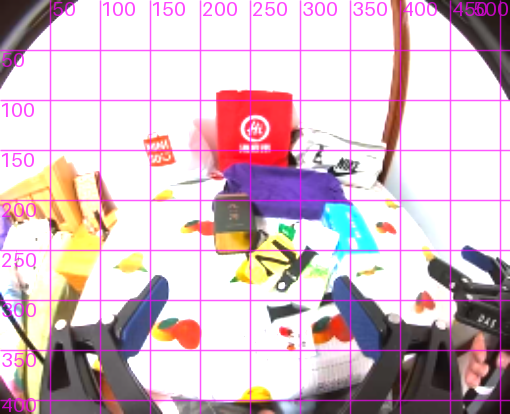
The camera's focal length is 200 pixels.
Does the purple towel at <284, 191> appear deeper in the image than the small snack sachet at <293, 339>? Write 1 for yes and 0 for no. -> 1
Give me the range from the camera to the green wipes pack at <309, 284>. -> 11.4 inches
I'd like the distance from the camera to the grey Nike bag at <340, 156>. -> 21.9 inches
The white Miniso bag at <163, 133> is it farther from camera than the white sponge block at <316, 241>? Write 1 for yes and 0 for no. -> 1
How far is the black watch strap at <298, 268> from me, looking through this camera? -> 12.3 inches
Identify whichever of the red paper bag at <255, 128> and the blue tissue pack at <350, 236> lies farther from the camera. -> the red paper bag
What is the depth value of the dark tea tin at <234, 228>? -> 13.7 inches
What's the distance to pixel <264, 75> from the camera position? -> 20.5 inches
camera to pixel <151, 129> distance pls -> 16.5 inches
